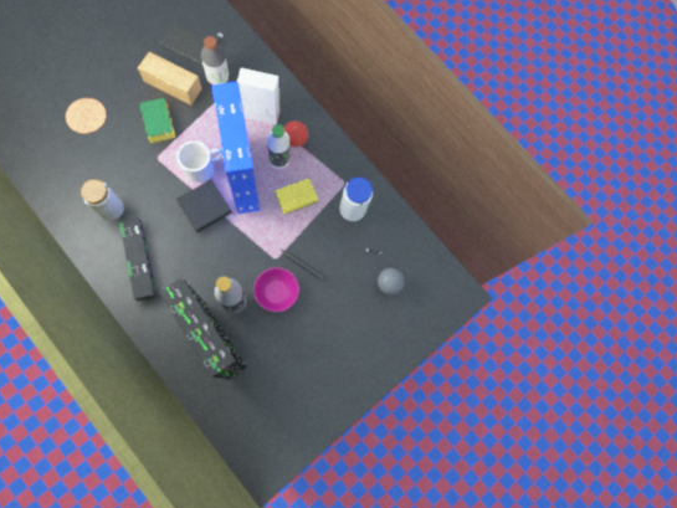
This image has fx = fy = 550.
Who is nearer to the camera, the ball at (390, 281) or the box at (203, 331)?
the box
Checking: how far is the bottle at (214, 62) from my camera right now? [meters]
1.39 m
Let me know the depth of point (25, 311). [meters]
0.79 m
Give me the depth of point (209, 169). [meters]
1.40 m
